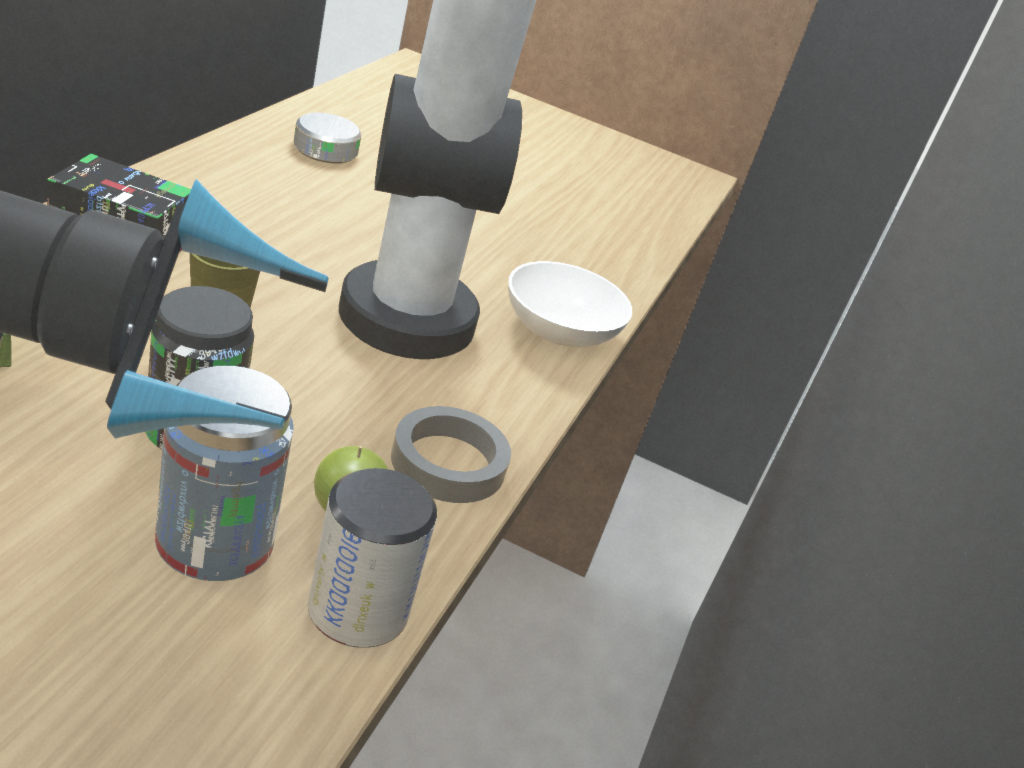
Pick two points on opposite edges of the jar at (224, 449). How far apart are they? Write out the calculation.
True size ≈ 15.3 cm
Opposite edges: (203, 579), (239, 367)
Apparent size = √((239 - 203)² + (579 - 367)²) = 215 px
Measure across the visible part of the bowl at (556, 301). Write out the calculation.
True size ≈ 13.6 cm
Opposite edges: (508, 288), (627, 322)
Apparent size = √((627 - 508)² + (322 - 288)²) = 124 px
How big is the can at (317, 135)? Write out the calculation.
True size ≈ 8.2 cm
Opposite edges: (295, 132), (359, 143)
Apparent size = √((359 - 295)² + (143 - 132)²) = 65 px
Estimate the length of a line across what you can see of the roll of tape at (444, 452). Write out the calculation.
True size ≈ 10.0 cm
Opposite edges: (395, 436), (505, 473)
Apparent size = √((505 - 395)² + (473 - 436)²) = 116 px
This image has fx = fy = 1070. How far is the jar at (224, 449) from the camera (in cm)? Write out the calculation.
Distance from the camera = focal length × true size / apparent size = 1070 × 15.3 / 215 = 76.1 cm
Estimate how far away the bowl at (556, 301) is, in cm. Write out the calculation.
Distance from the camera = focal length × true size / apparent size = 1070 × 13.6 / 124 = 117.4 cm
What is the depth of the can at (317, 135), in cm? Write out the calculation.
Distance from the camera = focal length × true size / apparent size = 1070 × 8.2 / 65 = 135.0 cm
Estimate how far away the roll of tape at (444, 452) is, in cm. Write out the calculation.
Distance from the camera = focal length × true size / apparent size = 1070 × 10.0 / 116 = 92.2 cm
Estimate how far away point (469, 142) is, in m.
0.96
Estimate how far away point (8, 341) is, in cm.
89.0
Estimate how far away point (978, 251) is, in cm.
76.7
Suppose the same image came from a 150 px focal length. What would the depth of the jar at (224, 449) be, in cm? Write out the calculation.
Distance from the camera = focal length × true size / apparent size = 150 × 15.3 / 215 = 10.7 cm
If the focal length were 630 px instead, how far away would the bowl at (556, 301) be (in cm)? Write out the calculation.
Distance from the camera = focal length × true size / apparent size = 630 × 13.6 / 124 = 69.1 cm
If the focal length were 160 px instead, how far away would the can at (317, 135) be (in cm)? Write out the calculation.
Distance from the camera = focal length × true size / apparent size = 160 × 8.2 / 65 = 20.2 cm
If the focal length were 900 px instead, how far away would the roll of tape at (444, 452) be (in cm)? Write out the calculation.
Distance from the camera = focal length × true size / apparent size = 900 × 10.0 / 116 = 77.6 cm
